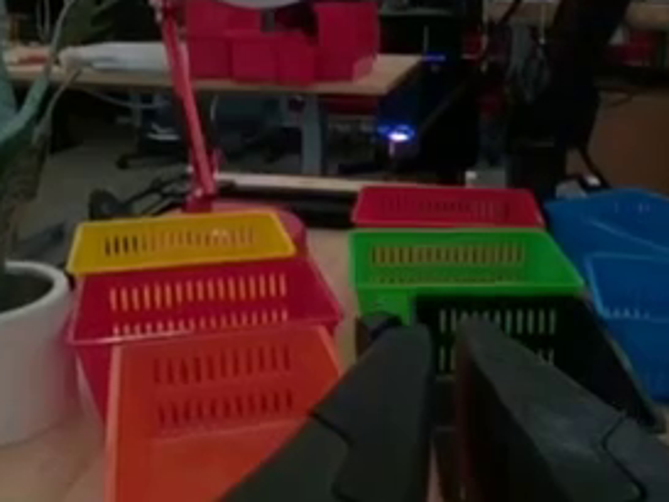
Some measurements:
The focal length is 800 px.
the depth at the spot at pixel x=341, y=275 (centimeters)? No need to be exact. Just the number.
71
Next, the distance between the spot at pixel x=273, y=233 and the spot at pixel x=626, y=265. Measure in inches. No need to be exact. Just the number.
11
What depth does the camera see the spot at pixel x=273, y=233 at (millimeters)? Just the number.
643
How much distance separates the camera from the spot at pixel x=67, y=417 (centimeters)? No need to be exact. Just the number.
49
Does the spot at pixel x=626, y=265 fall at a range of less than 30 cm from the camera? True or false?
false
